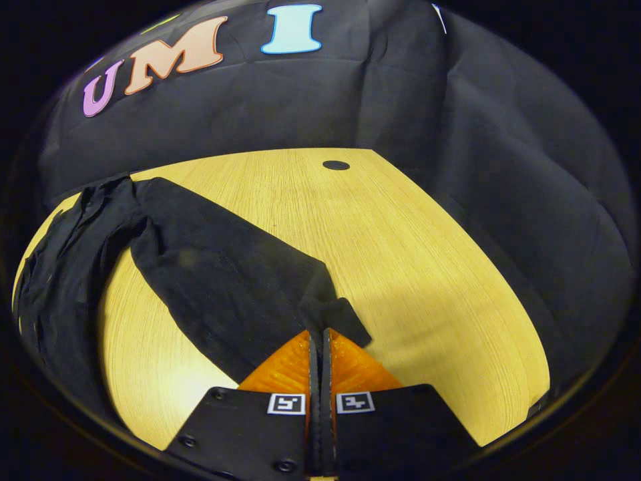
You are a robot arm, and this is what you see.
Check: the spot at pixel column 178, row 172 nearer than 14 cm to camera?
No.
What's the depth of the spot at pixel column 228, row 169 in this frame in centimetres? Round it.
32
From this vantage point, how far off is the spot at pixel column 183, row 212 in centimetres? Round it.
22
